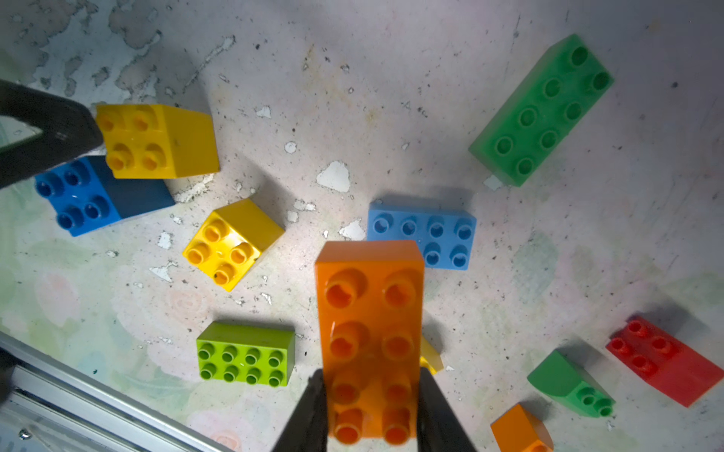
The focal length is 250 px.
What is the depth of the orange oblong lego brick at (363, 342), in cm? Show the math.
Real size ≈ 3.0 cm
Opposite edges: (321, 343), (419, 342)
Apparent size = √((419 − 321)² + (343 − 342)²) = 98 px
Depth = focal length × real size ÷ apparent size = 250 × 3.0 ÷ 98 = 7.7 cm
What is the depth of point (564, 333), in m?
0.191
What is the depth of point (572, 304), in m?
0.184
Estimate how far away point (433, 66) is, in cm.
14.5
